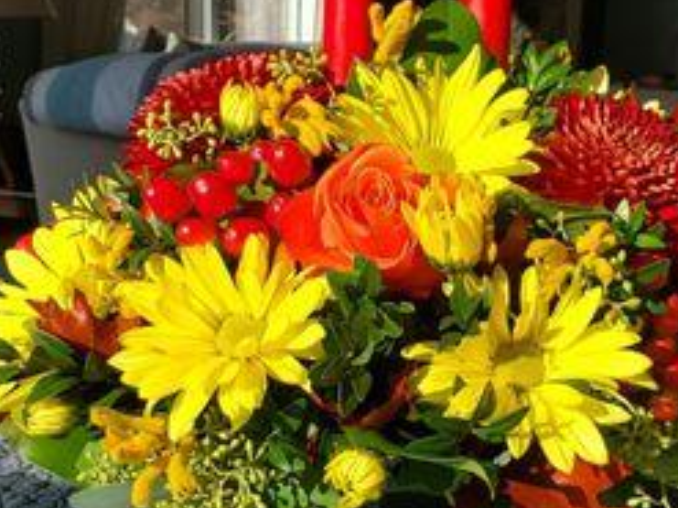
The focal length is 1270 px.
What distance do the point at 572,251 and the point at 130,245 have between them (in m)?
0.19

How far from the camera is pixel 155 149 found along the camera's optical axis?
1.83 ft

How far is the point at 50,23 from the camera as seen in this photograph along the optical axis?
13.8 ft

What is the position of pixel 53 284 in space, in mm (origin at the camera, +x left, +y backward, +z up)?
(122, -542, -13)

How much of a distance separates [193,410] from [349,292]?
0.25ft

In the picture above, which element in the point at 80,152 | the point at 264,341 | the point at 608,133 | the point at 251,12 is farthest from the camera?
the point at 251,12

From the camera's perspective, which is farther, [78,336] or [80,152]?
[80,152]

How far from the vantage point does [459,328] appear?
0.49 meters

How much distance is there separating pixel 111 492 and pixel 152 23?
4349 millimetres

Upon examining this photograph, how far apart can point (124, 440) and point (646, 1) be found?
6.25 metres

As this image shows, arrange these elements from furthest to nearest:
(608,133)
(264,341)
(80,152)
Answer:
(80,152) > (608,133) > (264,341)

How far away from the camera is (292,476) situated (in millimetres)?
493

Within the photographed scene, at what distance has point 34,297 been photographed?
552mm

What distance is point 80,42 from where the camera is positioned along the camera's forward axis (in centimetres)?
430

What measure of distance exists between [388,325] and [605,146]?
0.44 ft

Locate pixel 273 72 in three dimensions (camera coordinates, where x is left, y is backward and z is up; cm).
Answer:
(3, -60, 8)

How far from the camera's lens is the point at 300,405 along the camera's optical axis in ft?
1.62

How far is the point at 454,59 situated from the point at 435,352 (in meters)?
0.18

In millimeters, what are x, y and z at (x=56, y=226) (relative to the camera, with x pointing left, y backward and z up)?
(130, -586, 13)

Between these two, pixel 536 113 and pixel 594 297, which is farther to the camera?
pixel 536 113

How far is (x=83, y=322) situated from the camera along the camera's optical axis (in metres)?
0.52

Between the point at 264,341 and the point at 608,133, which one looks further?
the point at 608,133

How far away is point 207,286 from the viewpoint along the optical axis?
471mm
